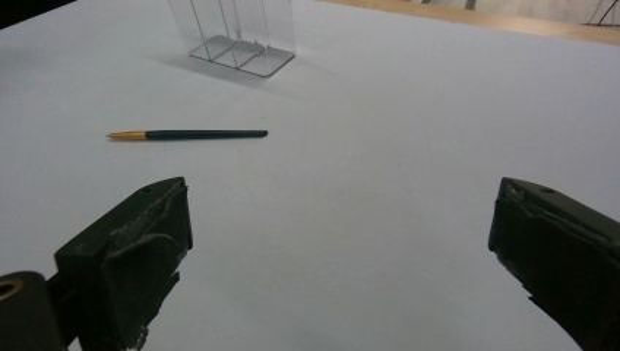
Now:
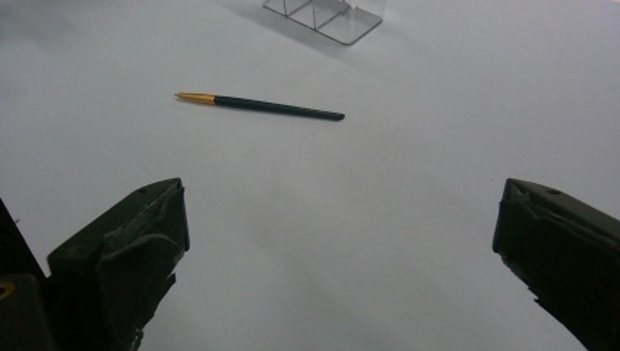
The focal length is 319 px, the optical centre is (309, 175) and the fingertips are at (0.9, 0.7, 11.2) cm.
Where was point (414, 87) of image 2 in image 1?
[328, 102]
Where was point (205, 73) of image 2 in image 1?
[136, 115]
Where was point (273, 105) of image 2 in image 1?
[202, 132]
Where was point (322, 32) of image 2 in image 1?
[243, 70]
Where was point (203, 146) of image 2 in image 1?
[137, 176]
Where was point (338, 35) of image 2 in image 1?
[257, 70]
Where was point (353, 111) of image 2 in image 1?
[276, 128]
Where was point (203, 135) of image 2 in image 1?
[136, 166]
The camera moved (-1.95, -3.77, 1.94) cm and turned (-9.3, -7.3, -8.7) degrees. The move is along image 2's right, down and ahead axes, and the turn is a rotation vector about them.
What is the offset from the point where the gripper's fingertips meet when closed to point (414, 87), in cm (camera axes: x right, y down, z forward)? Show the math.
Same point in image 1: (328, 102)
Lens distortion: small
Corrected for the turn = (328, 102) rotated by (9.3, 7.3, 8.7) degrees = (387, 50)
Shift in y = 50 - 87 = -37 px
Pixels from centre = 50 - 175 = -125 px
Depth = (focal length * move down - pixels from centre * move ahead) / shift = (319 * (-3.77) - (-125) * 1.94) / (-37) = (-1202.63 - (-242.5)) / (-37) = -960.13 / (-37) = 25.9 cm
Right of the camera = (x - centre x) * depth / focal length = (414 - 309) * 25.9 / 319 = 8.5 cm
Down from the camera = (y - centre y) * depth / focal length = (87 - 175) * 25.9 / 319 = -7.1 cm
From the fingertips = (right, down, depth) - fingertips = (8.5, -7.1, 25.9) - (0.9, 0.7, 11.2) = (7.6, -7.8, 14.7) cm
Would the fingertips close on that exact spot? no
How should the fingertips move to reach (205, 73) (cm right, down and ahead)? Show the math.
Same point in image 1: (136, 115)
Lens distortion: small
Corrected for the turn = (136, 115) rotated by (9.3, 7.3, 8.7) degrees = (193, 42)
Shift in y = 42 - 73 = -31 px
Pixels from centre = 42 - 175 = -133 px
Depth = (focal length * move down - pixels from centre * move ahead) / shift = (319 * (-3.77) - (-133) * 1.94) / (-31) = (-1202.63 - (-258.02)) / (-31) = -944.61 / (-31) = 30.5 cm
Right of the camera = (x - centre x) * depth / focal length = (205 - 309) * 30.5 / 319 = -9.9 cm
Down from the camera = (y - centre y) * depth / focal length = (73 - 175) * 30.5 / 319 = -9.8 cm
From the fingertips = (right, down, depth) - fingertips = (-9.9, -9.8, 30.5) - (0.9, 0.7, 11.2) = (-10.8, -10.5, 19.3) cm
Would the fingertips close on that exact spot? no
